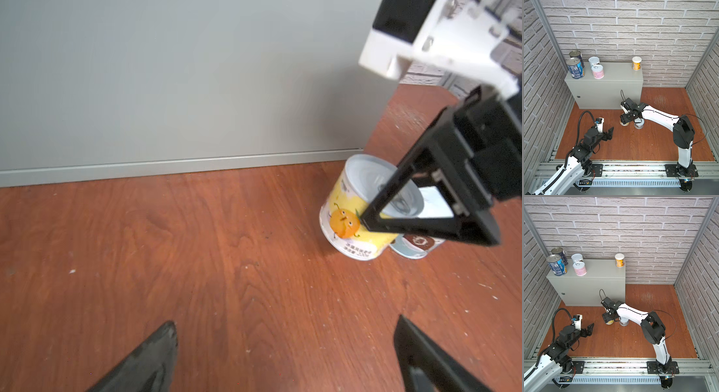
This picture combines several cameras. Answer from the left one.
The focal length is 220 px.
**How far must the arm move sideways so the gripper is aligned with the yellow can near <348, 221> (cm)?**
right by 5.6cm

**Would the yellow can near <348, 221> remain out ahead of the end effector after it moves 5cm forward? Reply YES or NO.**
YES

